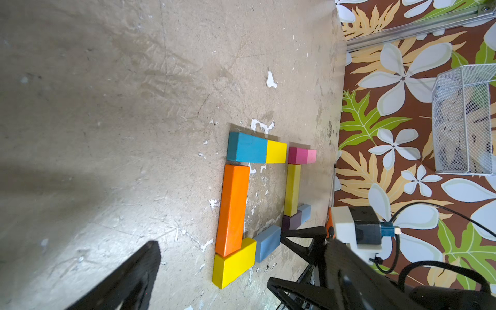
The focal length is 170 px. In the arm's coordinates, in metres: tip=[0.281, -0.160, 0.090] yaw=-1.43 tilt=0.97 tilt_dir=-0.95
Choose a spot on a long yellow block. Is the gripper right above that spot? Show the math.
Long yellow block: at (293, 188)
Going straight down, the gripper lands at: (170, 212)
Offset right in the image ≈ 0.224 m
Offset up in the image ≈ -0.030 m, ignoring height (the point only appears above the landing spot because of the viewpoint)
Image right, in the arm's axes = (cos(yaw), sin(yaw)) = (cos(-1.43), sin(-1.43)) = (0.140, -0.990)
Image up, in the arm's axes = (-sin(yaw), cos(yaw)) = (0.990, 0.140)
Move = offset right × image right + offset up × image up = 0.224 × (0.140, -0.990) + (-0.030) × (0.990, 0.140) = (0.002, -0.226) m
Target = tip + move = (0.281, -0.160) + (0.002, -0.226) = (0.283, -0.386) m
Distance to move = √(0.002² + (-0.226)²) = 0.226 m
Lined up (within 0.02 m)? 0.226 ≥ 0.02, so no
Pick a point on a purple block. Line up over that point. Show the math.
Purple block: at (290, 223)
Going straight down, the gripper lands at: (170, 212)
Offset right in the image ≈ 0.217 m
Offset up in the image ≈ -0.088 m
Image right, in the arm's axes = (cos(yaw), sin(yaw)) = (cos(-1.43), sin(-1.43)) = (0.140, -0.990)
Image up, in the arm's axes = (-sin(yaw), cos(yaw)) = (0.990, 0.140)
Move = offset right × image right + offset up × image up = 0.217 × (0.140, -0.990) + (-0.088) × (0.990, 0.140) = (-0.057, -0.227) m
Target = tip + move = (0.281, -0.160) + (-0.057, -0.227) = (0.224, -0.387) m
Distance to move = √((-0.057)² + (-0.227)²) = 0.234 m
Lined up to begin with (within 0.02 m)? 0.234 ≥ 0.02, so no
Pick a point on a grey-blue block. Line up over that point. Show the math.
Grey-blue block: at (304, 213)
Going straight down, the gripper lands at: (170, 212)
Offset right in the image ≈ 0.288 m
Offset up in the image ≈ -0.095 m
Image right, in the arm's axes = (cos(yaw), sin(yaw)) = (cos(-1.43), sin(-1.43)) = (0.140, -0.990)
Image up, in the arm's axes = (-sin(yaw), cos(yaw)) = (0.990, 0.140)
Move = offset right × image right + offset up × image up = 0.288 × (0.140, -0.990) + (-0.095) × (0.990, 0.140) = (-0.054, -0.298) m
Target = tip + move = (0.281, -0.160) + (-0.054, -0.298) = (0.227, -0.458) m
Distance to move = √((-0.054)² + (-0.298)²) = 0.303 m
Lined up to begin with (within 0.02 m)? 0.303 ≥ 0.02, so no
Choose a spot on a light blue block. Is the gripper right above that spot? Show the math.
Light blue block: at (266, 242)
Going straight down, the gripper lands at: (170, 212)
Offset right in the image ≈ 0.135 m
Offset up in the image ≈ -0.085 m
Image right, in the arm's axes = (cos(yaw), sin(yaw)) = (cos(-1.43), sin(-1.43)) = (0.140, -0.990)
Image up, in the arm's axes = (-sin(yaw), cos(yaw)) = (0.990, 0.140)
Move = offset right × image right + offset up × image up = 0.135 × (0.140, -0.990) + (-0.085) × (0.990, 0.140) = (-0.065, -0.146) m
Target = tip + move = (0.281, -0.160) + (-0.065, -0.146) = (0.216, -0.306) m
Distance to move = √((-0.065)² + (-0.146)²) = 0.160 m
Lined up (within 0.02 m)? 0.160 ≥ 0.02, so no
